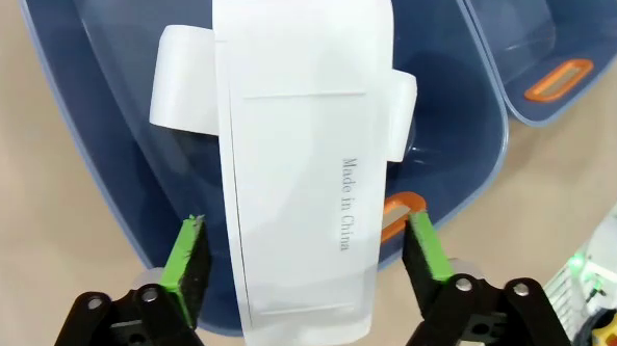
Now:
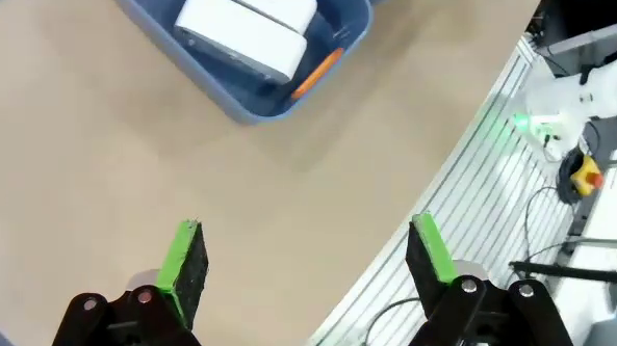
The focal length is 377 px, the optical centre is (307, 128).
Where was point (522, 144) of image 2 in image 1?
[564, 288]
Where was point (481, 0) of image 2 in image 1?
[611, 124]
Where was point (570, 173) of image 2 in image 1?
[594, 327]
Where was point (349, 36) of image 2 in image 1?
[441, 169]
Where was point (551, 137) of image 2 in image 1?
[597, 292]
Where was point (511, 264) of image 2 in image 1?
out of view
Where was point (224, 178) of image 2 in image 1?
hidden
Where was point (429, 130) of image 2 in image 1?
hidden
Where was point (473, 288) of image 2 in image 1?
on the gripper
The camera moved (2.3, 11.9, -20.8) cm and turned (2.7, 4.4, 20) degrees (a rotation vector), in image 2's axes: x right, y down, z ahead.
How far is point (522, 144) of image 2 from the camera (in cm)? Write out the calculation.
In image 1: (564, 288)
Lens distortion: too large to triangulate
Estimated depth ≈ 80.9 cm
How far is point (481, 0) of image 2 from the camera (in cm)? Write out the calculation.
In image 1: (611, 124)
Lens distortion: too large to triangulate
Estimated depth ≈ 61.5 cm
